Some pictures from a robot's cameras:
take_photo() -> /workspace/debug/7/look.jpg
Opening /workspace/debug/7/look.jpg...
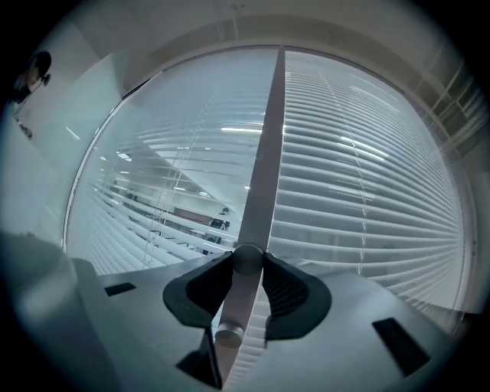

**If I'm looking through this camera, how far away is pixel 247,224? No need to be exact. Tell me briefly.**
That's 13 cm.

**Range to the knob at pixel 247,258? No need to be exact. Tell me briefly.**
That's 11 cm.

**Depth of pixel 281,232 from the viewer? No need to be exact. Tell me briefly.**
Pixel 281,232 sits about 13 cm away.

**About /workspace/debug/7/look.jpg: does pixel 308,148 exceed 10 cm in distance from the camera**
Yes.

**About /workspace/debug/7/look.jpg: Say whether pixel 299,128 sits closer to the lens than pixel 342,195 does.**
No.

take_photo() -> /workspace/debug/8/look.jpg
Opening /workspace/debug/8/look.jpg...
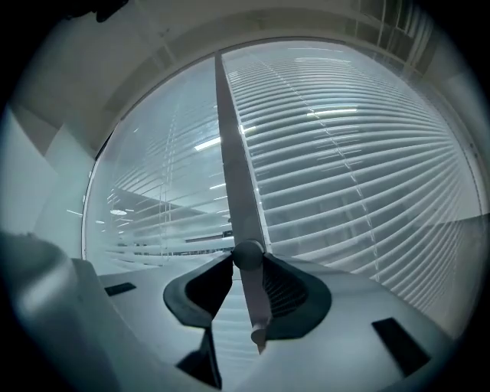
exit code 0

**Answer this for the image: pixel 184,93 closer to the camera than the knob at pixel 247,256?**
No.

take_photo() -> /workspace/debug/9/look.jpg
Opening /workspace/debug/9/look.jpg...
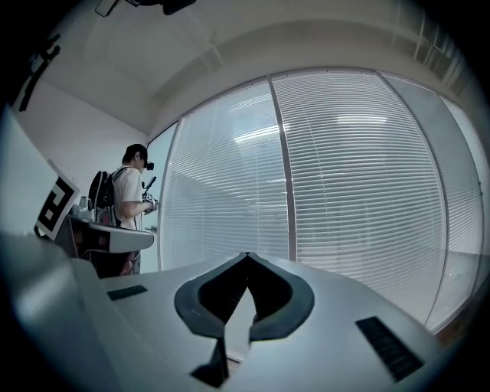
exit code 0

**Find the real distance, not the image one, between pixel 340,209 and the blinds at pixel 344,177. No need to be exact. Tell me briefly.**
Around 17 cm.

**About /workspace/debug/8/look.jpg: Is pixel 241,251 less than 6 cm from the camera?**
No.

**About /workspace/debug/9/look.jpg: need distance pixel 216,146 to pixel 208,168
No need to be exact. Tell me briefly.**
Somewhere around 20 cm.

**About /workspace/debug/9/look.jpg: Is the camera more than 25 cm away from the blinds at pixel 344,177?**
Yes.

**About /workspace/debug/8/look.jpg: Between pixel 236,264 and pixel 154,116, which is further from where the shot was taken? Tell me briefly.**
Pixel 154,116 is more distant.

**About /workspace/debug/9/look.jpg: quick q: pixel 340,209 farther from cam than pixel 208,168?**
No.

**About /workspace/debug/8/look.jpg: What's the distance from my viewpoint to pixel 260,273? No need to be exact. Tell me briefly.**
The depth is 10 cm.

